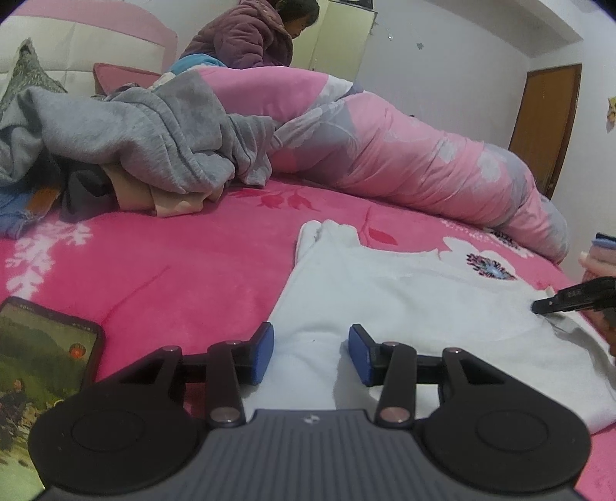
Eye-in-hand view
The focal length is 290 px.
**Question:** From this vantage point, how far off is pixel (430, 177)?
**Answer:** 60 cm

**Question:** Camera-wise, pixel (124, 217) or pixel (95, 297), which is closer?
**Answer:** pixel (95, 297)

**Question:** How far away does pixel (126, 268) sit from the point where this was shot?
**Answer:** 18 cm

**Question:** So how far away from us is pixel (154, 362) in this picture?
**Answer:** 8 cm

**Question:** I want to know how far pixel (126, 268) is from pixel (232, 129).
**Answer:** 28 cm

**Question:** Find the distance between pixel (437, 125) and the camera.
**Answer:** 223 cm

